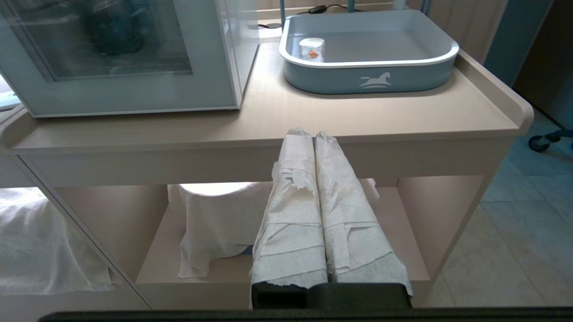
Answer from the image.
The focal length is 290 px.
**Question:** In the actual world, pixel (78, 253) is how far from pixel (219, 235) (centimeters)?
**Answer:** Best guess: 39.2 cm.

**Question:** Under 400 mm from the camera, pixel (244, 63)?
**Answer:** nope

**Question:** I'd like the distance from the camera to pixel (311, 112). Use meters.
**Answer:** Depth: 0.506 m.

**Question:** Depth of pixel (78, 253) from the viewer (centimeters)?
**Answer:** That's 79.1 cm.

